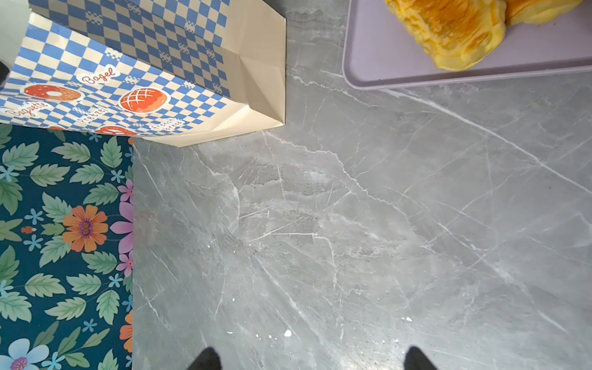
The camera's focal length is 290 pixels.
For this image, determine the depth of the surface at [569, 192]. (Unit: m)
approx. 0.228 metres
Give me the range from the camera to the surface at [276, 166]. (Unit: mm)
approx. 431 millimetres
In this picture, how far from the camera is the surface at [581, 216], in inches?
approx. 8.7 inches
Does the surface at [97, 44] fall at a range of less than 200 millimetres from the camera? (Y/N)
N
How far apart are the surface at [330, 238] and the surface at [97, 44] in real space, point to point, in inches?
approx. 11.7 inches
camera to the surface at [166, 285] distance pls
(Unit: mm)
approx. 601 millimetres
